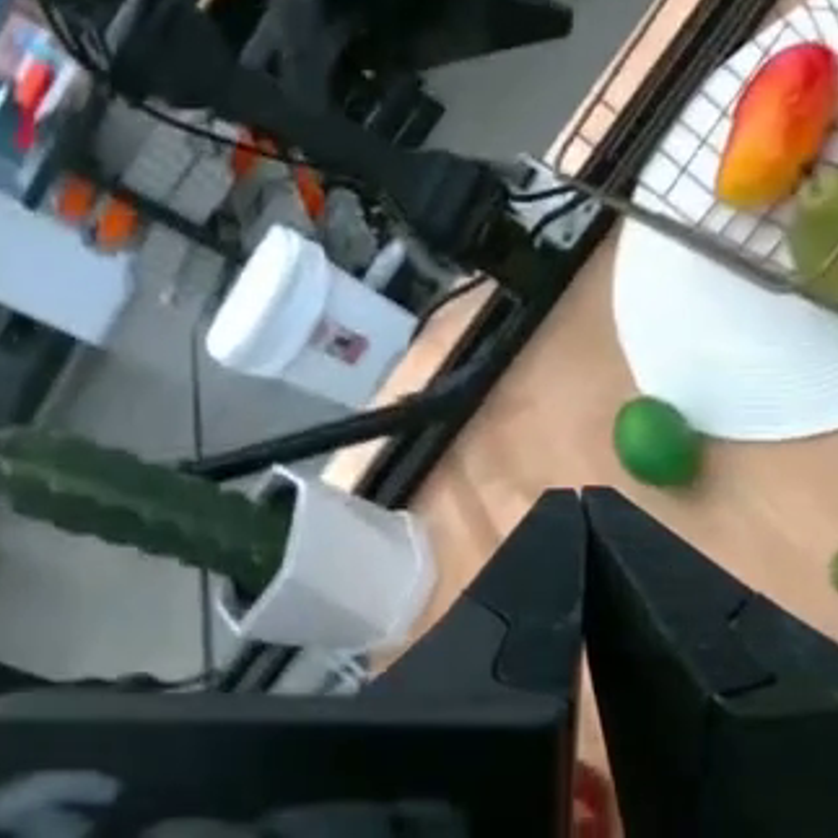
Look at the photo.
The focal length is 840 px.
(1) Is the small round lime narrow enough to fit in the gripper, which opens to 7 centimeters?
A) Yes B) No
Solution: A
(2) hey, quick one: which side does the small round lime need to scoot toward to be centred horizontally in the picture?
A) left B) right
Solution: A
